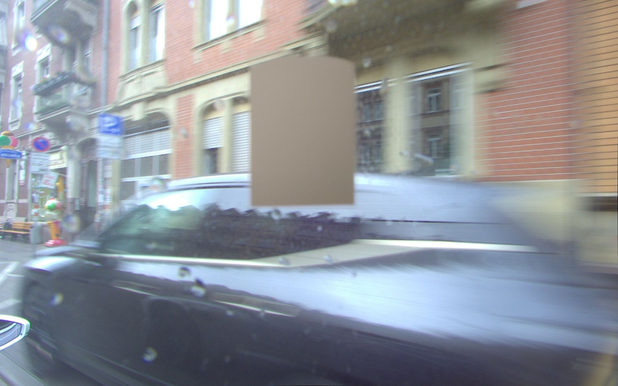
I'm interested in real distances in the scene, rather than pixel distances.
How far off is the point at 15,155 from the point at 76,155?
450 centimetres

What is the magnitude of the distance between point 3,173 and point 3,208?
172cm

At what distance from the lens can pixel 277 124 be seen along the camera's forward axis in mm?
6597

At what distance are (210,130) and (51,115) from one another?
7.53m

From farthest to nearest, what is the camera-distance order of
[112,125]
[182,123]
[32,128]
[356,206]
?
1. [32,128]
2. [182,123]
3. [112,125]
4. [356,206]

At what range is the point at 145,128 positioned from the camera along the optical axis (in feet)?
33.1

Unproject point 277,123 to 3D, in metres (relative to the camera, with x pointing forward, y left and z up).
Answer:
(6.62, 0.67, 1.53)

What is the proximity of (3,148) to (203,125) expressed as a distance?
1510 cm

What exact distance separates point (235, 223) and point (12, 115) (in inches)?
781

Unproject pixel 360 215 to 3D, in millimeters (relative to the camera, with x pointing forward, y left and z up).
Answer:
(1531, -251, -75)

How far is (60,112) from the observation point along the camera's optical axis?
1083 centimetres

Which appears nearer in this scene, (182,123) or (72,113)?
(182,123)

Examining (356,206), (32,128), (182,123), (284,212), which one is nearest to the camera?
(356,206)

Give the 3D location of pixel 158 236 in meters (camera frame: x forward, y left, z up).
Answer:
(3.29, 1.57, -0.38)

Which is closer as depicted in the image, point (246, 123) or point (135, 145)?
point (246, 123)

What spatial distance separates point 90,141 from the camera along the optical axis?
11424 mm

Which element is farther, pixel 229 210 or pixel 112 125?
pixel 112 125

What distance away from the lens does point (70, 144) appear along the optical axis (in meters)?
11.6

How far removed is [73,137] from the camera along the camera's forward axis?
1159 centimetres

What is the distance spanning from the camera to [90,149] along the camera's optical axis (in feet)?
37.5

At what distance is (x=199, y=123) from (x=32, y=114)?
1134 centimetres

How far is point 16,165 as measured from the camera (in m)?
15.4

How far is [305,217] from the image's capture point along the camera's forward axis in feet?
5.38
